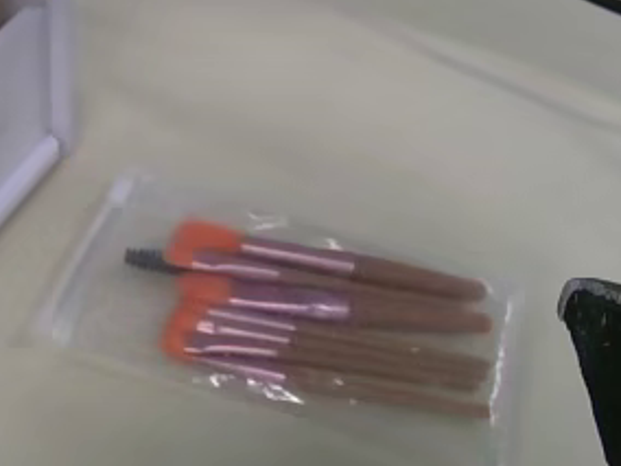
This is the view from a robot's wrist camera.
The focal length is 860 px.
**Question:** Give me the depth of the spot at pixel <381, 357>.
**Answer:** That's 11.3 inches.

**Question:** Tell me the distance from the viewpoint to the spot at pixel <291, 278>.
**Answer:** 12.0 inches, roughly.

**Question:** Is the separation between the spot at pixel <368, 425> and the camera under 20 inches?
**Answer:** Yes.

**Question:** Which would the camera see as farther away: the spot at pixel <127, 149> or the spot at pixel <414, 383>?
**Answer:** I'd go with the spot at pixel <127, 149>.

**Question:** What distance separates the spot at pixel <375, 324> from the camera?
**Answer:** The spot at pixel <375, 324> sits about 11.6 inches away.

